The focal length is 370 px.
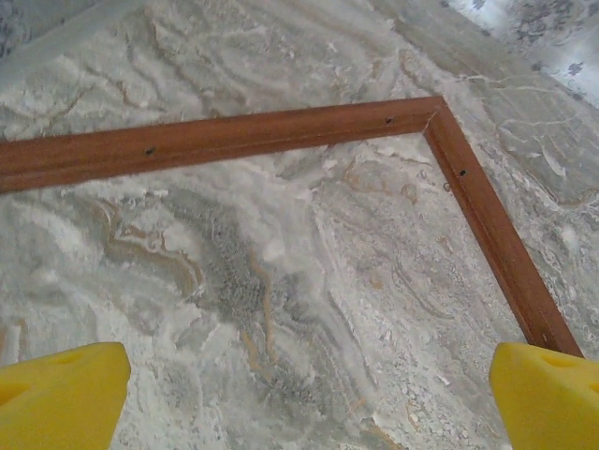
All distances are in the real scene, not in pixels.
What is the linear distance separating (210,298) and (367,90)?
0.20 metres

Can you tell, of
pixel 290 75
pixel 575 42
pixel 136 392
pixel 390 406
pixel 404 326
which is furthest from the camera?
pixel 575 42

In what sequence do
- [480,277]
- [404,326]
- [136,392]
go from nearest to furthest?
[136,392] → [404,326] → [480,277]

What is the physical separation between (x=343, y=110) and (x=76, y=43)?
179mm

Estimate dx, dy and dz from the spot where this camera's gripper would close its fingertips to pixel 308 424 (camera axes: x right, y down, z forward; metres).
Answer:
(0.001, 0.065, 0.092)

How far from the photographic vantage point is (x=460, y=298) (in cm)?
23.8

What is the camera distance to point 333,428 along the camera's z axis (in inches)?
7.36

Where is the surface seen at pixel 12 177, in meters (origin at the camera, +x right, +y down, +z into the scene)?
(-0.149, -0.024, 0.186)

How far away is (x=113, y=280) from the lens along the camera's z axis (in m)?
0.19

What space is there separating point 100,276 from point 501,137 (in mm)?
315

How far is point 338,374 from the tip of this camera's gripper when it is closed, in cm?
11.6

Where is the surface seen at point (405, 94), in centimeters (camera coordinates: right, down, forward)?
(8.3, -10.7, 29.9)

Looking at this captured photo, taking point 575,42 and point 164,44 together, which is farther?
point 575,42

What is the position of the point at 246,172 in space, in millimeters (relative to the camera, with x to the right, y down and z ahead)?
(-36, -34, 231)

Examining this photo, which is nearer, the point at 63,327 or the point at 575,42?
the point at 63,327

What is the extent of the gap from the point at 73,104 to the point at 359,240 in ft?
0.63

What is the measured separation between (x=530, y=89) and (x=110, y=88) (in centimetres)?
36.3

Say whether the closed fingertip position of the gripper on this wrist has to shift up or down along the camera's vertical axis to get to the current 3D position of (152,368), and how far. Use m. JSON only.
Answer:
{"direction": "down", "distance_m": 0.034}

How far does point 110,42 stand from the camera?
0.24m

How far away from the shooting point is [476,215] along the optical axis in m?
0.26

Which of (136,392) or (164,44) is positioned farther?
(164,44)

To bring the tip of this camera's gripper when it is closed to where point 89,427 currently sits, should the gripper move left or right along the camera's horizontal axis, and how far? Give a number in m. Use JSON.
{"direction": "left", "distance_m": 0.048}

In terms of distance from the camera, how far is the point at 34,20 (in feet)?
0.78

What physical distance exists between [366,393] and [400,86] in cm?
23.3

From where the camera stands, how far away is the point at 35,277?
0.581 feet

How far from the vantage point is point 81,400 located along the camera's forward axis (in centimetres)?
7.6

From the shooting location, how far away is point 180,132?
0.21 meters
